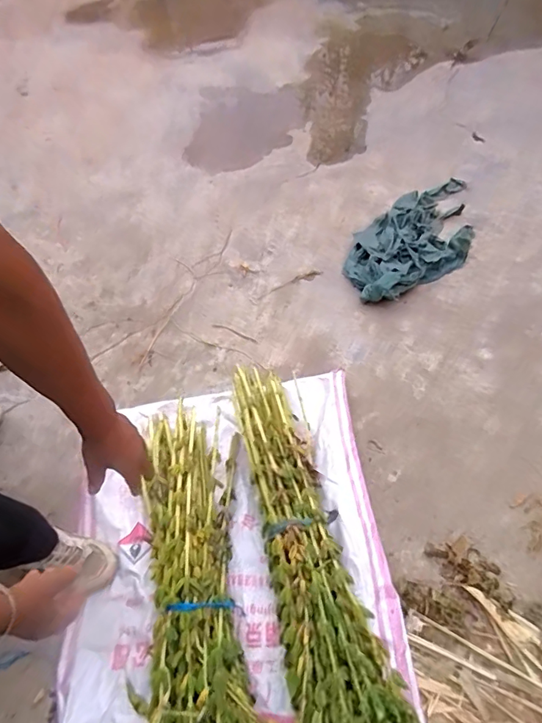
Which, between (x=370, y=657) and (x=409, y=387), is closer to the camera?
(x=370, y=657)

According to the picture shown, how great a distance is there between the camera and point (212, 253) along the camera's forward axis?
1.383 m

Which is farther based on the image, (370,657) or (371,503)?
(371,503)

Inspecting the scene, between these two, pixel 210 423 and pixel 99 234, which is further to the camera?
pixel 99 234

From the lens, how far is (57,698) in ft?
2.654

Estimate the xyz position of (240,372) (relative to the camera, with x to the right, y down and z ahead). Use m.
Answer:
(-0.067, 0.025, 1.031)

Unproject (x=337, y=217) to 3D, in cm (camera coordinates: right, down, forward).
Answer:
(20.6, -44.5, 145.8)

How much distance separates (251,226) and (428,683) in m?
1.185

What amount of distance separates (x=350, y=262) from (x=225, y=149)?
0.694 meters

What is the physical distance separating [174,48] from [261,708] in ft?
8.438

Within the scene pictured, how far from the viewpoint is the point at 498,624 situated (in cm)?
83.9

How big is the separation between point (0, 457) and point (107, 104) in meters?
1.556

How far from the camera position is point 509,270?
128.5 centimetres

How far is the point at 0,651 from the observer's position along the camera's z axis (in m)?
0.867

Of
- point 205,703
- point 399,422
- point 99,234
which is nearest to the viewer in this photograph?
point 205,703

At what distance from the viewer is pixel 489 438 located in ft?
3.429

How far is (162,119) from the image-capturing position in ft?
6.039

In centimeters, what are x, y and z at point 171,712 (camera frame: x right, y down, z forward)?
(-14.5, 51.1, 68.8)

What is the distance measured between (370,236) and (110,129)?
118.2 cm

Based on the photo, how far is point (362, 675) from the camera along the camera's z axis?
69.1 centimetres

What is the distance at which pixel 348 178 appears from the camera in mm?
1565

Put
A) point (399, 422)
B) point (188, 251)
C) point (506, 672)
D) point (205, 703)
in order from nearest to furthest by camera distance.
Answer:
point (205, 703) < point (506, 672) < point (399, 422) < point (188, 251)

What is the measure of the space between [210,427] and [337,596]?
18.25 inches
